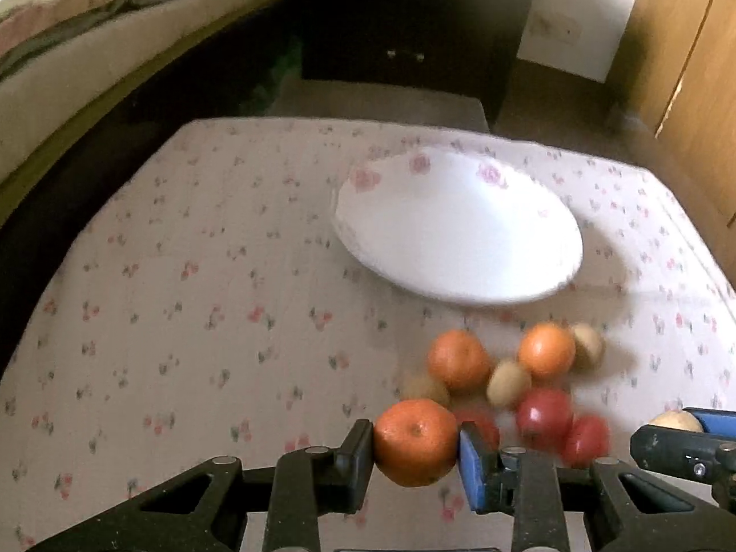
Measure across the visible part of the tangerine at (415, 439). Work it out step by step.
Actual size ≈ 3.1 cm
Edges: (415, 399), (415, 486)
Apparent size = 486 - 399 = 87 px
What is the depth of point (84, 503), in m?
0.156
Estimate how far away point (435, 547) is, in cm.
18.6
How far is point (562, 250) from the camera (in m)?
0.301
